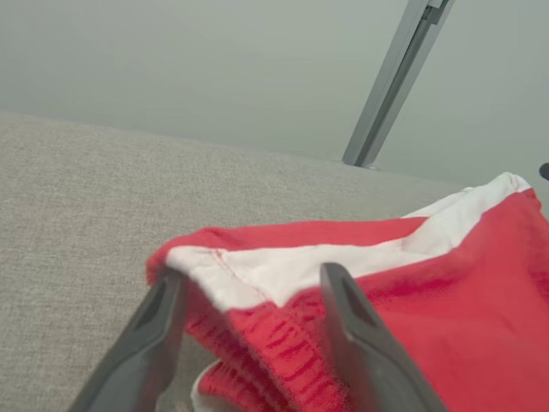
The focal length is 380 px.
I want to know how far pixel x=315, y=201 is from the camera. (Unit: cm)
26.0 cm, roughly.
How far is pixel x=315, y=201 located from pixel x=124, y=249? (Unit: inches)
Around 5.2 in.
